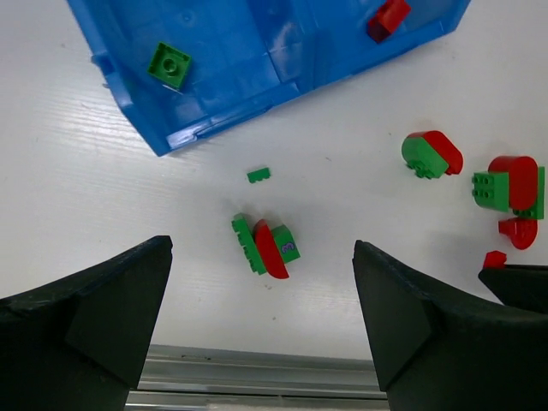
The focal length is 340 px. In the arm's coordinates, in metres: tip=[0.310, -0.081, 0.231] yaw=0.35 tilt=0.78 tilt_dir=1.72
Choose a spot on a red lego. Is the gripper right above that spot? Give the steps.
Red lego: at (522, 169)
Going straight down, the gripper lands at: (231, 198)
Gap right in the image ≈ 0.329 m
Gap up in the image ≈ 0.033 m
Image right, in the arm's axes = (cos(yaw), sin(yaw)) = (cos(0.35), sin(0.35)) = (0.939, 0.343)
Image up, in the arm's axes = (-sin(yaw), cos(yaw)) = (-0.343, 0.939)
Move = gap right × image right + gap up × image up = 0.329 × (0.939, 0.343) + 0.033 × (-0.343, 0.939) = (0.298, 0.144) m
New position = tip + move = (0.310, -0.081) + (0.298, 0.144) = (0.608, 0.063) m
Length of the move = √(0.298² + 0.144²) = 0.331 m
Lined up (within 0.02 m)? 0.331 ≥ 0.02, so no
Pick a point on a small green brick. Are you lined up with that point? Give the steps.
Small green brick: at (491, 186)
Going straight down, the gripper lands at: (231, 198)
Gap right in the image ≈ 0.296 m
Gap up in the image ≈ 0.013 m
Image right, in the arm's axes = (cos(yaw), sin(yaw)) = (cos(0.35), sin(0.35)) = (0.939, 0.343)
Image up, in the arm's axes = (-sin(yaw), cos(yaw)) = (-0.343, 0.939)
Move = gap right × image right + gap up × image up = 0.296 × (0.939, 0.343) + 0.013 × (-0.343, 0.939) = (0.273, 0.114) m
New position = tip + move = (0.310, -0.081) + (0.273, 0.114) = (0.583, 0.033) m
Length of the move = √(0.273² + 0.114²) = 0.296 m
Lined up (within 0.02 m)? 0.296 ≥ 0.02, so no
